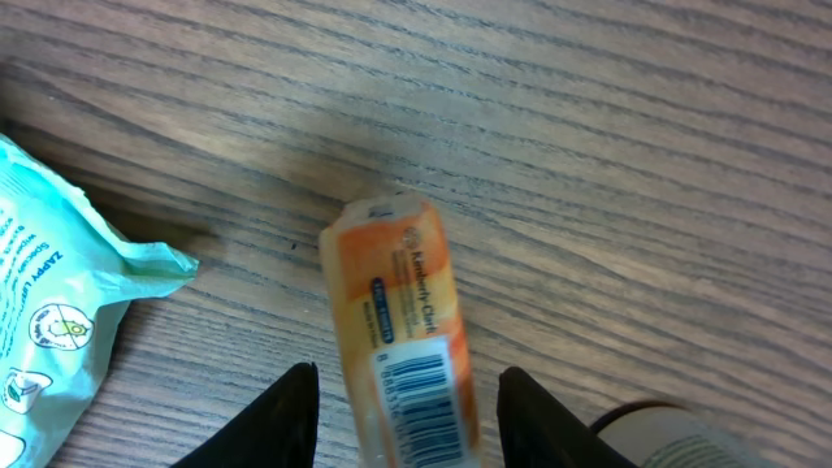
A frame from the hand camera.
Prompt: What's the left-right and up-down distance between where the gripper is pointing and the teal pack? (Unit: cm)
Response: About 7.5 cm to the left and 2.4 cm up.

Prompt: What's the left-right and up-down distance between where the gripper is pointing and the orange packet? (Unit: cm)
Response: About 0.1 cm to the left and 1.7 cm up.

Prompt: Would moving the gripper 2 cm in its pointing direction leave it still before the teal pack?
Response: no

